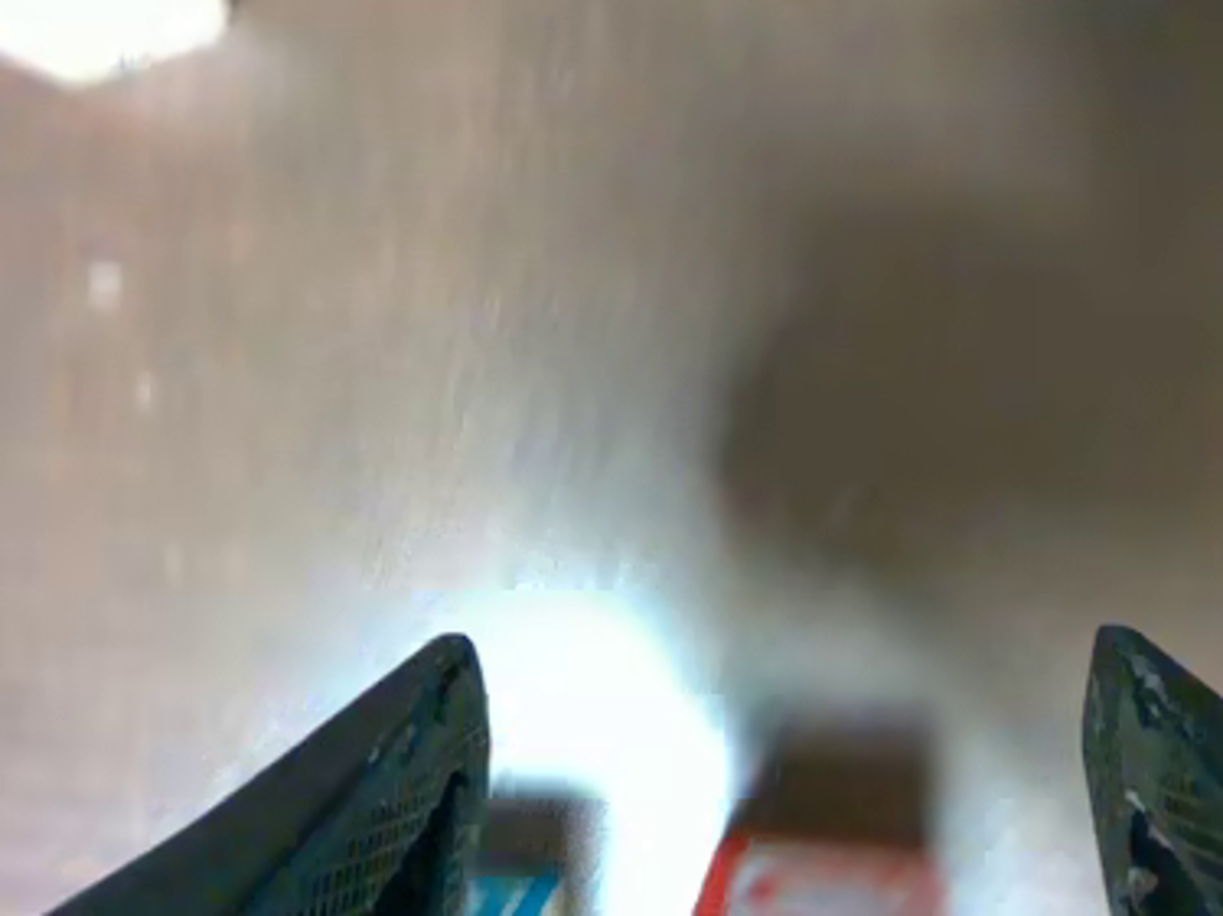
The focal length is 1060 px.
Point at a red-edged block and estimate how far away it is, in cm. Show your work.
Pixel: (781, 881)
Edges: (706, 883), (940, 883)
Size in the image = 940 - 706 = 234 px
Actual size ≈ 3.2 cm
Distance = focal length * actual size / size in the image = 1060 * 3.2 / 234 = 14.5 cm
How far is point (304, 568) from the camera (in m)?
0.155
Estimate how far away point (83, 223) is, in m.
0.163
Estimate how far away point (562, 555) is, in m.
0.152
